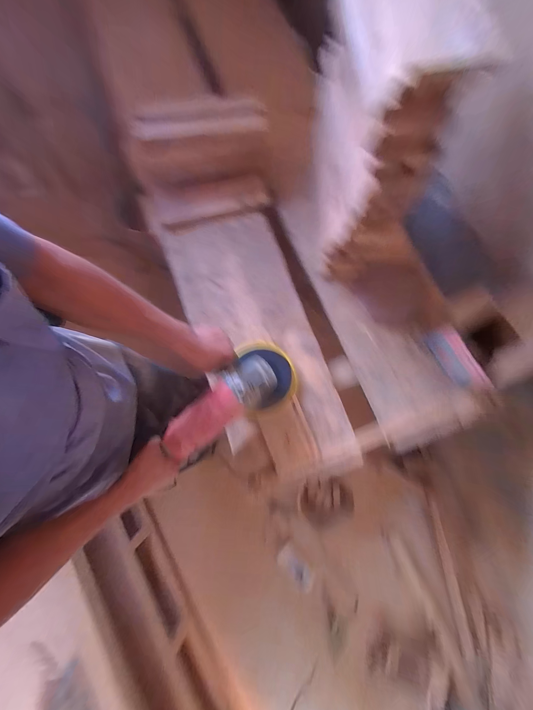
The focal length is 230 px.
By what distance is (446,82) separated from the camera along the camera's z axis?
28.9 centimetres

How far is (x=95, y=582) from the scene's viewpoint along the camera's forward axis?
0.839m

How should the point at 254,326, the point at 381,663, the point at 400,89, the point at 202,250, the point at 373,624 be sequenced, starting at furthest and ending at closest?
the point at 373,624 → the point at 381,663 → the point at 202,250 → the point at 254,326 → the point at 400,89

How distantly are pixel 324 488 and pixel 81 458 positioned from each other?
118.9 cm

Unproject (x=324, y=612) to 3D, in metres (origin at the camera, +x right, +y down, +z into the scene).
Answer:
(0.296, 1.319, 1.172)

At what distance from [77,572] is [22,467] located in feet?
3.386

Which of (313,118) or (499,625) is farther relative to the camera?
(499,625)

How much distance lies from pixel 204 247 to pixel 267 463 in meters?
0.635

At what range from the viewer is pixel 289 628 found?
1.158 meters

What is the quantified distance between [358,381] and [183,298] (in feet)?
1.784

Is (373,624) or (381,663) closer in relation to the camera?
(381,663)

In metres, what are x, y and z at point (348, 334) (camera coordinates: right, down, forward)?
(0.223, -0.056, 0.621)

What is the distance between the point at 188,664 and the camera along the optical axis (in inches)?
37.59

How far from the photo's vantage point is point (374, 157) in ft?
1.198

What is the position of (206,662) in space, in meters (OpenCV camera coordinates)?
(-0.266, 1.349, 1.004)

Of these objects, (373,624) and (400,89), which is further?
(373,624)

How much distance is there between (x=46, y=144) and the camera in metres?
1.359

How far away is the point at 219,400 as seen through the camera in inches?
18.80

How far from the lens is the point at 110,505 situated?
367 millimetres

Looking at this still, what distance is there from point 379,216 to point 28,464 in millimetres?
665

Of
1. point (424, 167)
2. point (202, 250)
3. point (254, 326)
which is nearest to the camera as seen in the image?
point (424, 167)

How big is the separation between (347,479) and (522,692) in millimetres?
1167

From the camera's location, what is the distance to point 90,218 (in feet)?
5.167
